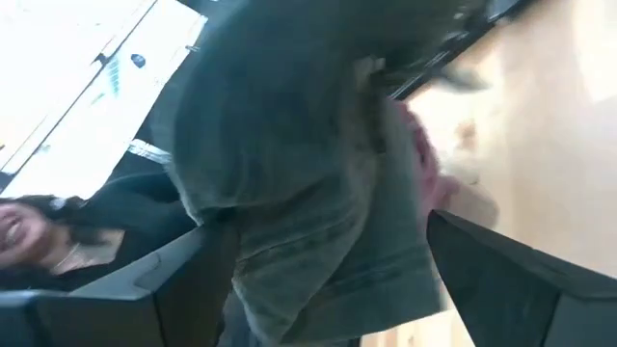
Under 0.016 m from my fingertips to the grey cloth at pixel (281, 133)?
no

